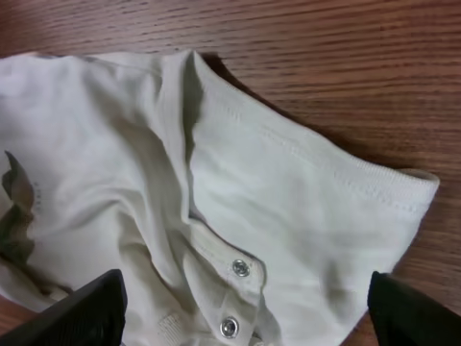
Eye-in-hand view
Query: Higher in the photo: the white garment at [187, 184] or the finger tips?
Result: The white garment at [187, 184].
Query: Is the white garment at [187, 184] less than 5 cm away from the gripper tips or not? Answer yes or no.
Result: No.
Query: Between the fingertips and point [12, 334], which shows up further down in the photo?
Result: Point [12, 334].
